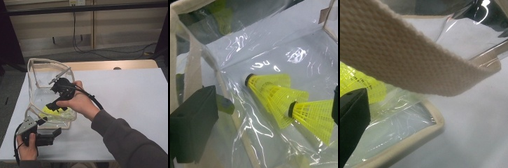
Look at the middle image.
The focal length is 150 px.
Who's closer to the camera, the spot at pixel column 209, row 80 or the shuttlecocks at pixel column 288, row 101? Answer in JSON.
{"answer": "shuttlecocks at pixel column 288, row 101"}
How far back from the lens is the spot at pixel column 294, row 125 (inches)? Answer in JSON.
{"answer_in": 9.3}
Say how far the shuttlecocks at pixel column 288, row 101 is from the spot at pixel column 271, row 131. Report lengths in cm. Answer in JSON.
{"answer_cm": 5.5}
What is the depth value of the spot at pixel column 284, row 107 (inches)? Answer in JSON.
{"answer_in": 8.6}
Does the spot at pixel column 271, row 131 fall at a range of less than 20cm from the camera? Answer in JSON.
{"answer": false}
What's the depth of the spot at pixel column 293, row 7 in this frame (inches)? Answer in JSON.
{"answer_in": 13.9}
